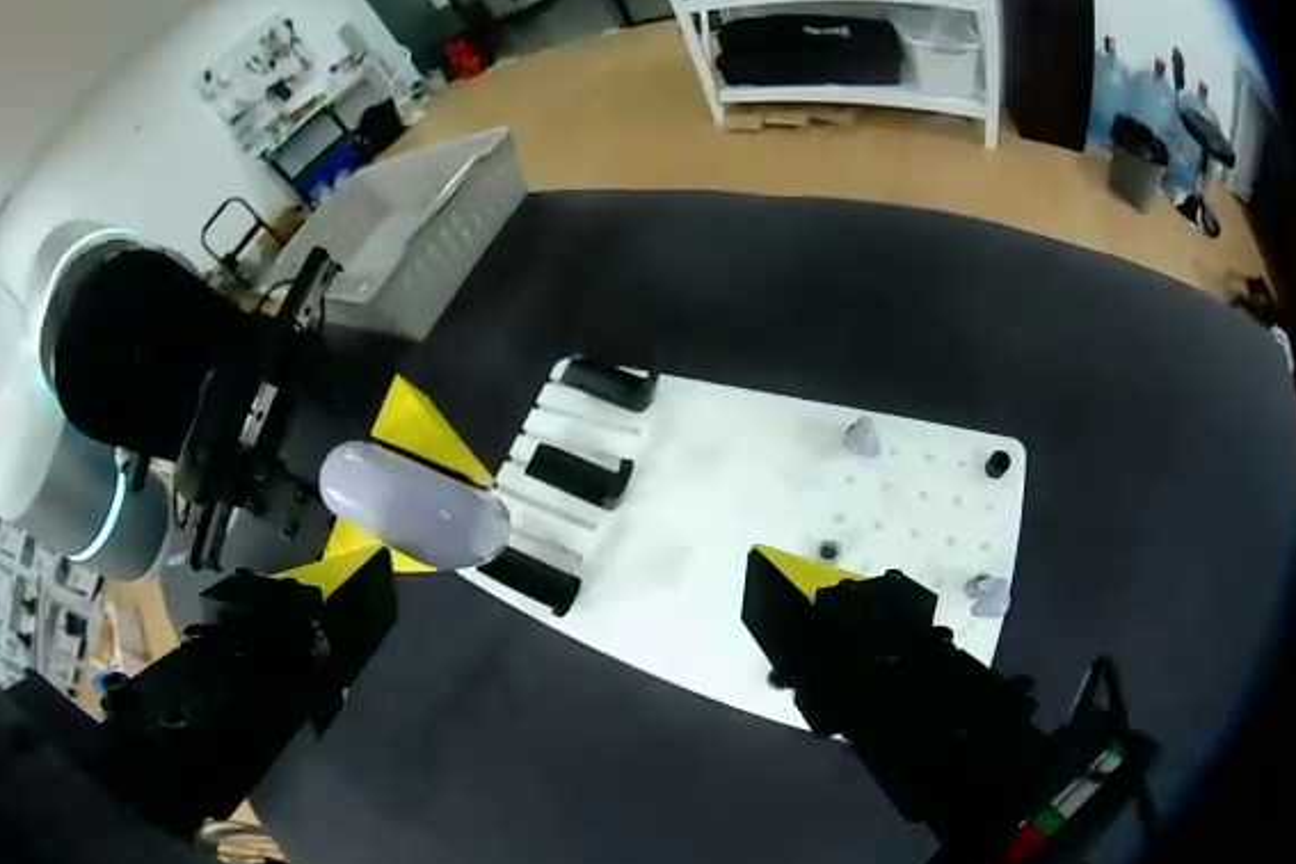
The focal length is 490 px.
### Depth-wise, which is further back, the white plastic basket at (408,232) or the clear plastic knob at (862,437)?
white plastic basket

